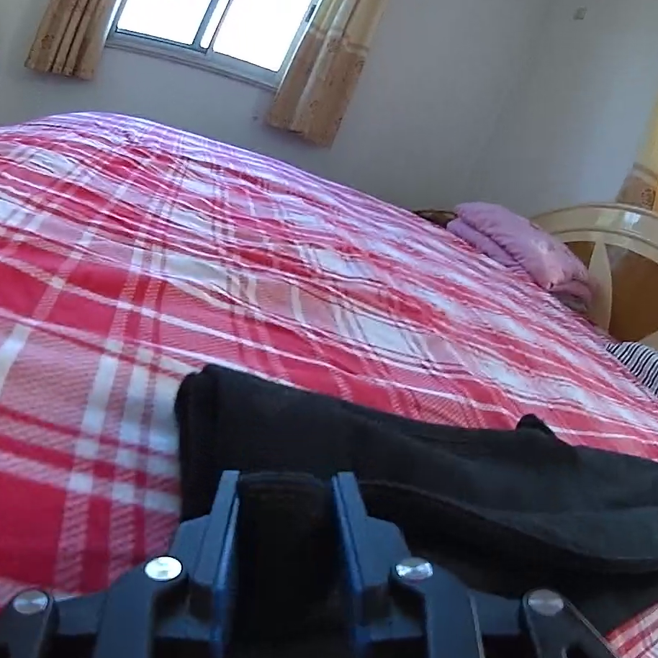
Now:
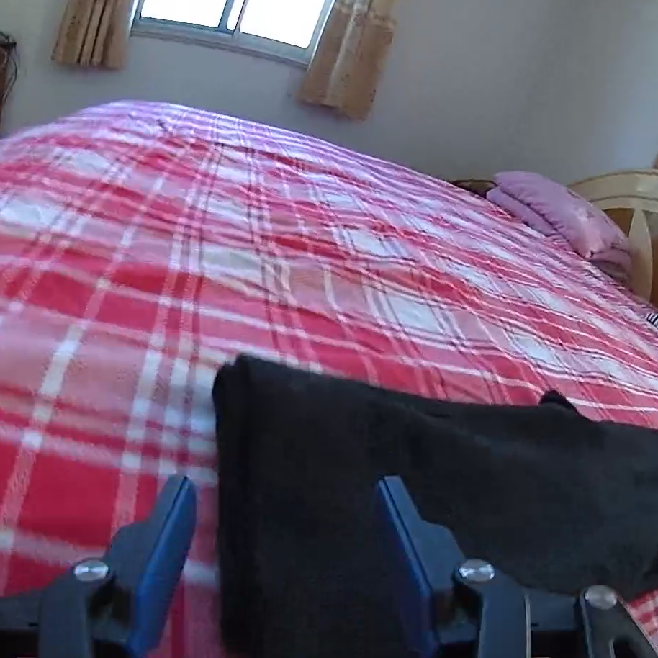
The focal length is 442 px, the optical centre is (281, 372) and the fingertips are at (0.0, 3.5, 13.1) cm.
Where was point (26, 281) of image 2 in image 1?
out of view
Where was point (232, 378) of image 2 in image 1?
[197, 389]
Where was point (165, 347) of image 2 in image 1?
[122, 353]
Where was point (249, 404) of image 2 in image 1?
[216, 418]
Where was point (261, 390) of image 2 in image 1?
[230, 402]
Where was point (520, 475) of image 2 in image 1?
[500, 497]
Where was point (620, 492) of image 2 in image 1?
[596, 514]
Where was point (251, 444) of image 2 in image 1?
[218, 463]
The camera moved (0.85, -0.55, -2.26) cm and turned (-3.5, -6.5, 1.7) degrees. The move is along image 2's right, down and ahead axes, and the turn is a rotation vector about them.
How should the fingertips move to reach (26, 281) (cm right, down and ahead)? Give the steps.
In image 1: out of view, so can't triangulate
Depth by eye ≈ 20.7 cm
Right of the camera ≈ -13.8 cm
Down from the camera ≈ -5.0 cm
Offset = (right, down, depth) − fingertips = (-13.8, -5.0, 20.7) − (0.0, 3.5, 13.1) = (-13.8, -8.5, 7.6) cm
Between the fingers? no
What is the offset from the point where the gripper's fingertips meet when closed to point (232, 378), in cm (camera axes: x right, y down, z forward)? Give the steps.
In image 1: (197, 389)
Lens distortion: small
Corrected for the turn = (197, 389) rotated by (3.5, 6.5, -1.7) degrees = (248, 364)
Disparity in x = 248 − 232 = 16 px
Pixels from centre = 248 − 281 = -33 px
Depth = (focal length × move right − pixels from centre × move ahead) / disparity = (442 × 0.85 − (-33) × (-2.26)) / 16 = (375.7 − 74.58) / 16 = 301.12 / 16 = 18.8 cm
Right of the camera = (x − centre x) × depth / focal length = (232 − 281) × 18.8 / 442 = -2.1 cm
Down from the camera = (y − centre y) × depth / focal length = (378 − 372) × 18.8 / 442 = 0.3 cm
Offset = (right, down, depth) − fingertips = (-2.1, 0.3, 18.8) − (0.0, 3.5, 13.1) = (-2.1, -3.2, 5.7) cm
Between the fingers? no
